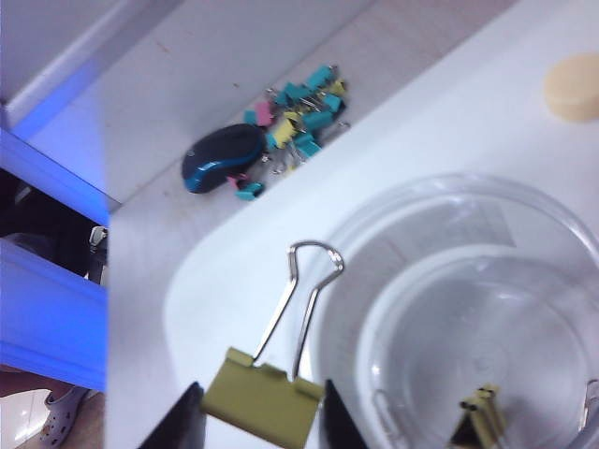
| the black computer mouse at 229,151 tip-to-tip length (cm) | 9.4 |
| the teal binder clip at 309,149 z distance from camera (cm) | 38.7 |
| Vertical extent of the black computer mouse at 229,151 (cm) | 3.6 |
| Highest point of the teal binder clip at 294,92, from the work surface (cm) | 1.6 |
